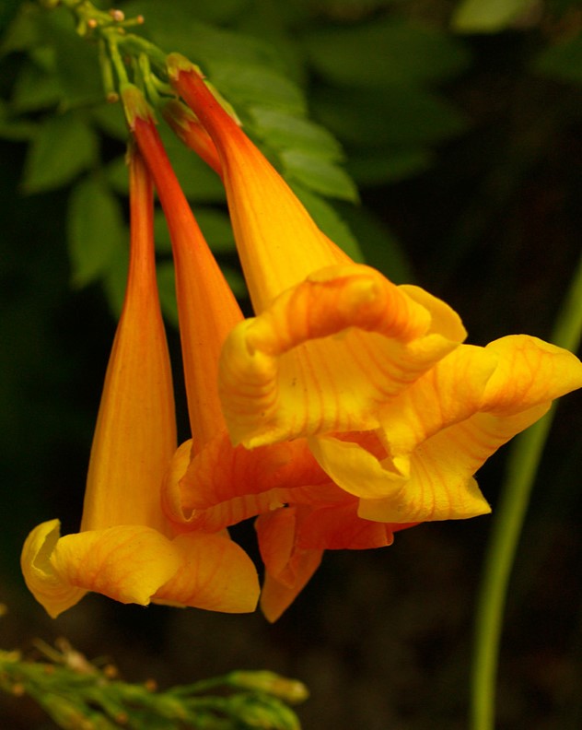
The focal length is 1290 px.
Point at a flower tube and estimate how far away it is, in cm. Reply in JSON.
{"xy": [135, 475], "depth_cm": 14.0}
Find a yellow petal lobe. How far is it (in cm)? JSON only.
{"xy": [330, 355], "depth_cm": 12.9}
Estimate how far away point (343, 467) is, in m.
0.123
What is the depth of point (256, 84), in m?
0.167
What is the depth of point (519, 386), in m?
0.127
